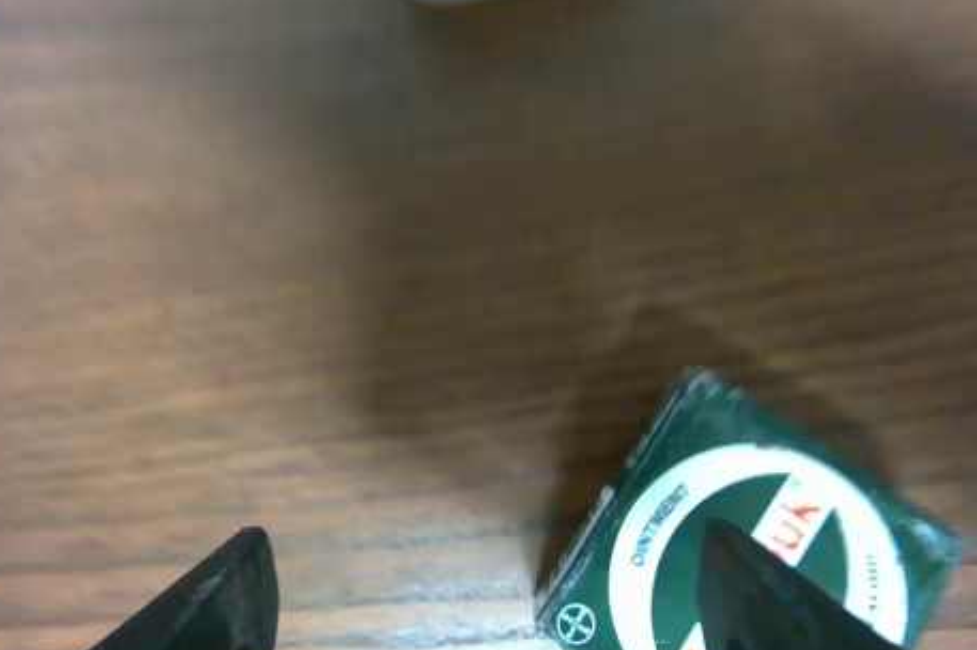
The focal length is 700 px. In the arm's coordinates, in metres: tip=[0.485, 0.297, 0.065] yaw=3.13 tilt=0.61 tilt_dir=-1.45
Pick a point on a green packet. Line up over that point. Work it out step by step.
Green packet: pixel (723, 465)
Going straight down, the gripper lands at: (503, 537)
Gap right in the picture ≈ 0.044 m
Gap up in the picture ≈ 0.018 m
Picture right, in the arm's axes = (cos(yaw), sin(yaw)) = (cos(3.13), sin(3.13)) = (-1.000, 0.012)
Picture up, in the arm's axes = (-sin(yaw), cos(yaw)) = (-0.012, -1.000)
Move = gap right × picture right + gap up × picture up = 0.044 × (-1.000, 0.012) + 0.018 × (-0.012, -1.000) = (-0.044, -0.017) m
Goal = tip + move = (0.485, 0.297) + (-0.044, -0.017) = (0.441, 0.280) m
Length of the move = √((-0.044)² + (-0.017)²) = 0.047 m
Lined up before moving (within 0.02 m)? 0.047 ≥ 0.02, so no
